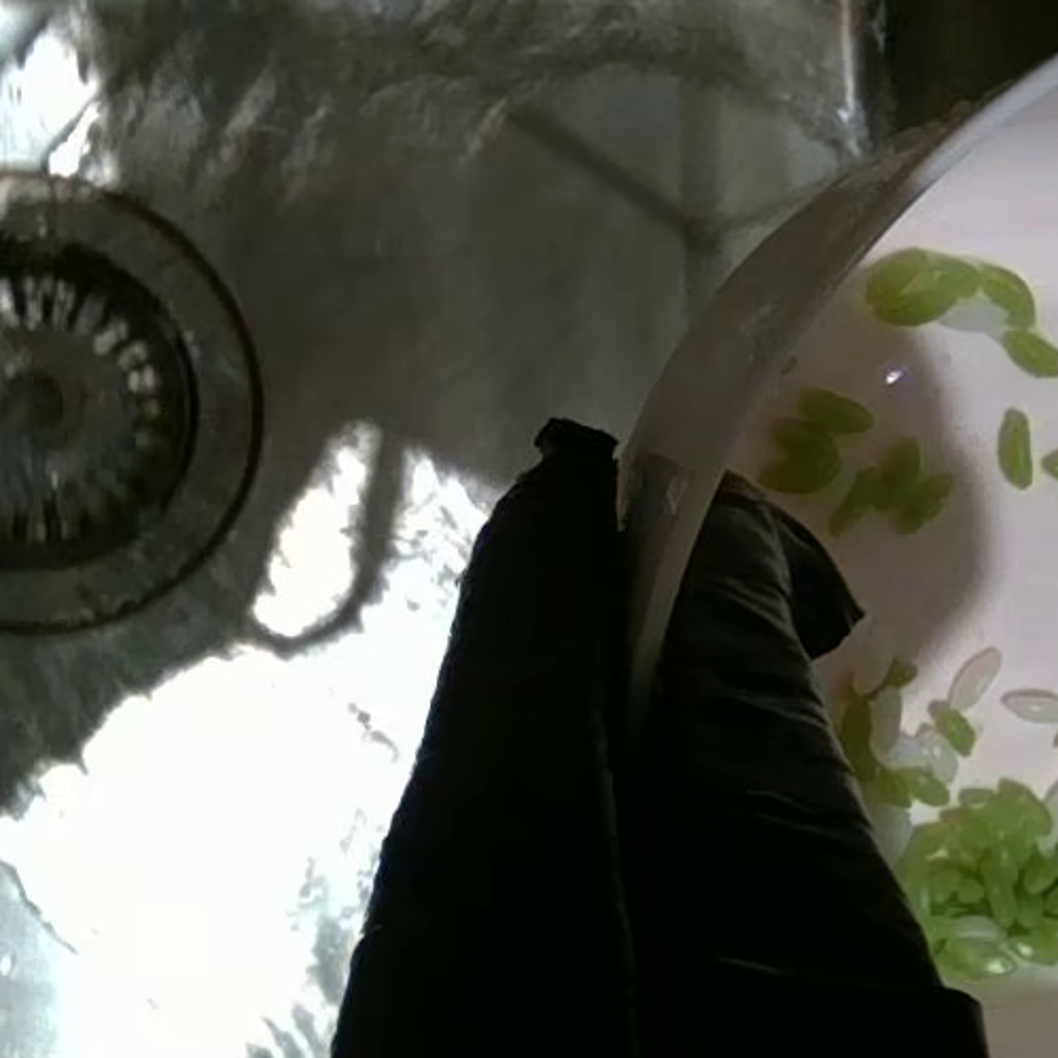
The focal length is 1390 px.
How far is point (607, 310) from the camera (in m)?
0.38
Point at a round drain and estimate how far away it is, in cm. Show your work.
Location: (18, 376)
Endpoints: (19, 172), (19, 626)
Size in pixels = 626 - 172 = 454 px
True size ≈ 11.4 cm
Distance from the camera = focal length * true size / size in pixels = 1390 * 11.4 / 454 = 34.9 cm
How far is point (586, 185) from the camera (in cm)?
36.6
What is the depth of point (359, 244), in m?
0.36
